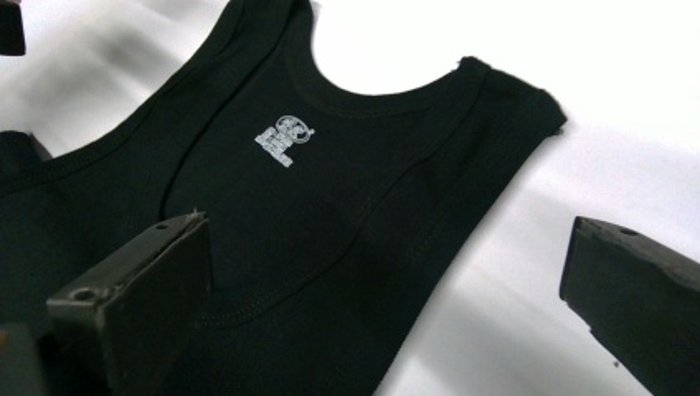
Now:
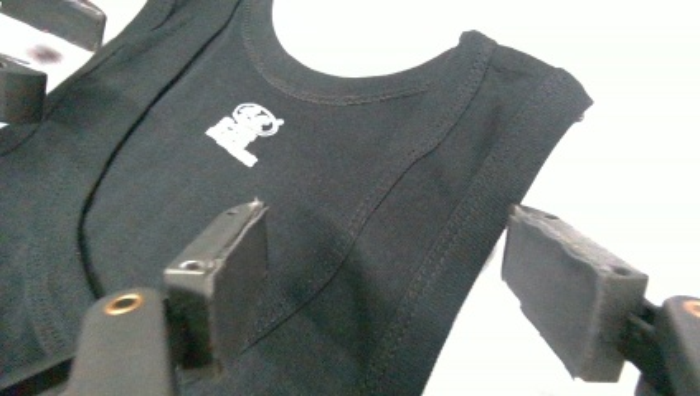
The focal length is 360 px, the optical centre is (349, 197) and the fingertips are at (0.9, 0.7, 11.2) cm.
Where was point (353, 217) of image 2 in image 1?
[361, 208]
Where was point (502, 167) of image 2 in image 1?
[482, 172]
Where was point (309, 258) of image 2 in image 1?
[327, 239]
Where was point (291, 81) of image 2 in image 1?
[321, 98]
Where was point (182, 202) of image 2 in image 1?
[235, 193]
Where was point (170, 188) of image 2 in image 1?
[226, 183]
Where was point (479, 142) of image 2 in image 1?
[467, 151]
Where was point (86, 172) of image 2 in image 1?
[165, 169]
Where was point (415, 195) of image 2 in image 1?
[409, 192]
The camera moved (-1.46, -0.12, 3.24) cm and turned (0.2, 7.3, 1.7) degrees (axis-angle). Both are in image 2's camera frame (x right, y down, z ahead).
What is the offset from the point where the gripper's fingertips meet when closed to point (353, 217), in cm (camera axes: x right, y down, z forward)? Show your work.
Same point in image 1: (361, 208)
Lens distortion: small
Without the rotation = (361, 208) rotated by (-0.2, -7.3, -1.7) degrees = (315, 210)
Parallax in x = 315 - 353 = -38 px
Pixels from centre = 315 - 349 = -34 px
Depth = (focal length × move right - pixels from centre × move ahead) / parallax = (360 × (-1.46) - (-34) × 3.24) / (-38) = (-525.6 - (-110.16)) / (-38) = -415.44 / (-38) = 10.9 cm
Right of the camera = (x - centre x) × depth / focal length = (353 - 349) × 10.9 / 360 = 0.1 cm
Down from the camera = (y - centre y) × depth / focal length = (217 - 197) × 10.9 / 360 = 0.6 cm
Offset = (right, down, depth) - fingertips = (0.1, 0.6, 10.9) - (0.9, 0.7, 11.2) = (-0.8, -0.1, -0.3) cm
If I closed now, would that point be between the fingertips? yes
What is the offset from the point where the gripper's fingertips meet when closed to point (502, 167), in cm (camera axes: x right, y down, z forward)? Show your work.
Same point in image 1: (482, 172)
Lens distortion: small
Without the rotation = (482, 172) rotated by (-0.2, -7.3, -1.7) degrees = (431, 171)
Parallax in x = 431 - 502 = -71 px
Pixels from centre = 431 - 349 = 82 px
Depth = (focal length × move right - pixels from centre × move ahead) / parallax = (360 × (-1.46) - 82 × 3.24) / (-71) = (-525.6 - 265.68) / (-71) = -791.28 / (-71) = 11.1 cm
Right of the camera = (x - centre x) × depth / focal length = (502 - 349) × 11.1 / 360 = 4.7 cm
Down from the camera = (y - centre y) × depth / focal length = (167 - 197) × 11.1 / 360 = -0.9 cm
Offset = (right, down, depth) - fingertips = (4.7, -0.9, 11.1) - (0.9, 0.7, 11.2) = (3.8, -1.6, -0.1) cm
If I closed now, would that point be between the fingertips? maybe
